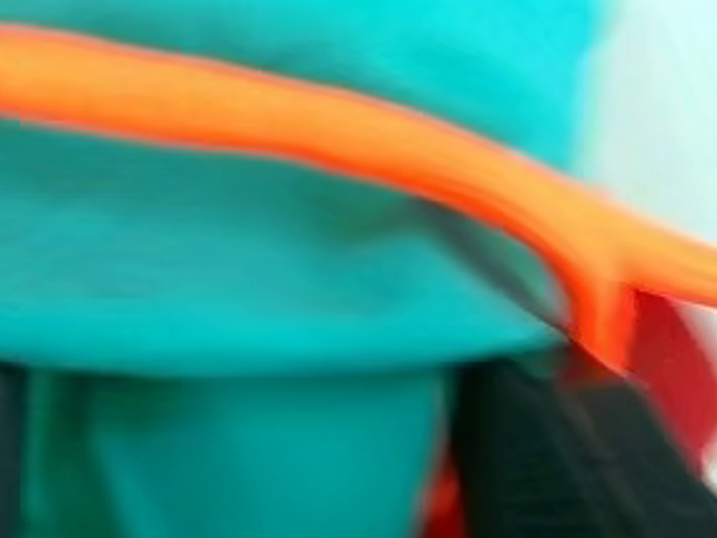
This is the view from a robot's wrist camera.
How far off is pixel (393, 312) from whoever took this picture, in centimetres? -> 8.7
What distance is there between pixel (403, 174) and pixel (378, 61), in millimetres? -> 19
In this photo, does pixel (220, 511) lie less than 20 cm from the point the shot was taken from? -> Yes
